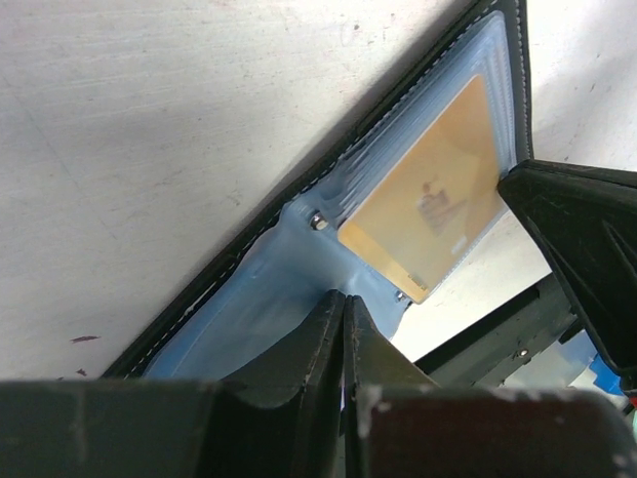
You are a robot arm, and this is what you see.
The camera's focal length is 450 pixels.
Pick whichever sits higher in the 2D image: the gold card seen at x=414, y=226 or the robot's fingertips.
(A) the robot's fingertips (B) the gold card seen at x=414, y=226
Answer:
B
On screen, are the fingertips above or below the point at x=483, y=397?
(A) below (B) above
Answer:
B
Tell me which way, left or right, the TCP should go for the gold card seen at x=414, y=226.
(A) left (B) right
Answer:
B
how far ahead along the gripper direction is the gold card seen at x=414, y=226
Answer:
0.6 inches.
